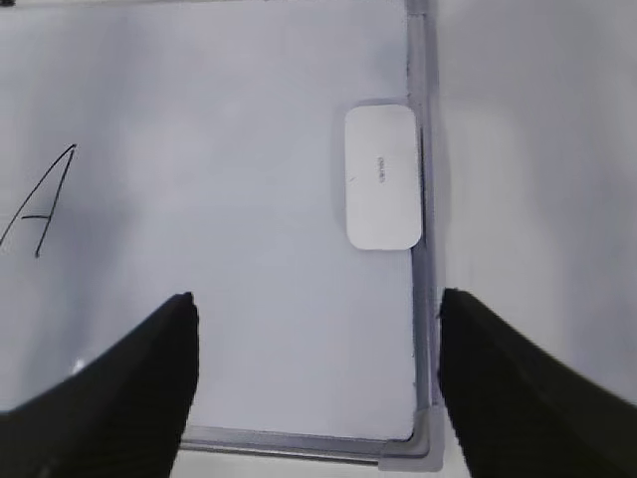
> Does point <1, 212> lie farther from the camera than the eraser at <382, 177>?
Yes.
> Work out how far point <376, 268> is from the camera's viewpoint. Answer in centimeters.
42 centimeters.
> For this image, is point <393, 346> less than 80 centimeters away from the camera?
Yes.
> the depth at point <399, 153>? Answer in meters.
0.41 meters.
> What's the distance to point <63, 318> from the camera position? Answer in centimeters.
44 centimeters.
